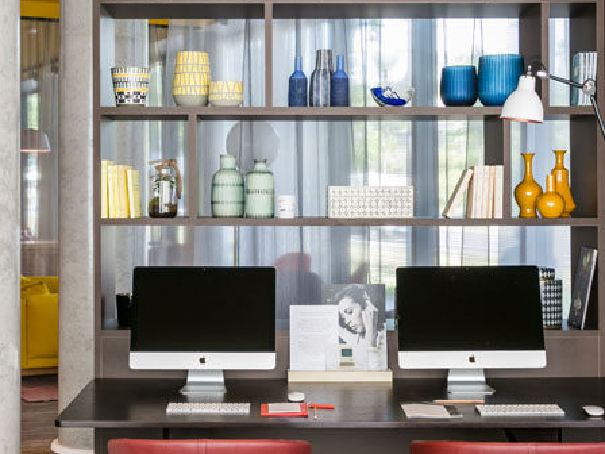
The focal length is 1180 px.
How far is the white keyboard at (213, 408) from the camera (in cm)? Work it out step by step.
Edge pixels: (166, 408), (250, 408)
Real span ≈ 29.9 cm
Span in pixels = 250 − 166 = 84 px
Depth = focal length × real span ÷ span in pixels = 1180 × 29.9 ÷ 84 = 420.0 cm
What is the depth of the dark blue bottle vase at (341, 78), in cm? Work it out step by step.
Edge pixels: (338, 55), (340, 107)
Real span ≈ 21.7 cm
Span in pixels = √((340 − 338)² + (107 − 55)²) = 52 px
Depth = focal length × real span ÷ span in pixels = 1180 × 21.7 ÷ 52 = 492.4 cm
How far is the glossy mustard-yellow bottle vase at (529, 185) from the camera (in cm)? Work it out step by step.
Edge pixels: (533, 153), (519, 217)
Real span ≈ 27.4 cm
Span in pixels = √((533 − 519)² + (217 − 153)²) = 66 px
Depth = focal length × real span ÷ span in pixels = 1180 × 27.4 ÷ 66 = 489.9 cm
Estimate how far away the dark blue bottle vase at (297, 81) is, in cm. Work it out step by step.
Edge pixels: (297, 55), (297, 107)
Real span ≈ 21.7 cm
Span in pixels = 107 − 55 = 52 px
Depth = focal length × real span ÷ span in pixels = 1180 × 21.7 ÷ 52 = 492.4 cm
